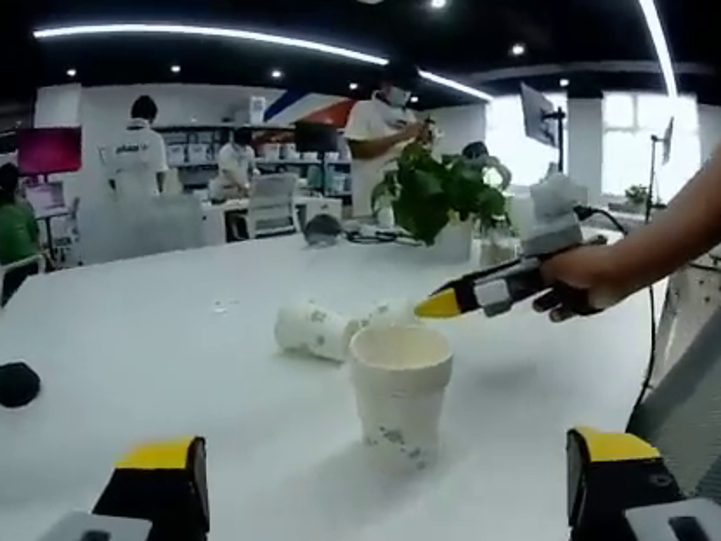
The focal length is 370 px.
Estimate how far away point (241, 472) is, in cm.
24.3
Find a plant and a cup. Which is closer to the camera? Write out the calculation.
Plant: pixel (428, 189), depth ≈ 84.3 cm
Cup: pixel (401, 423), depth ≈ 23.5 cm
Comparison: 23.5 < 84.3
Closer: cup
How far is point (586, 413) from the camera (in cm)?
31.1
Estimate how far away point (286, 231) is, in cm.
317.4
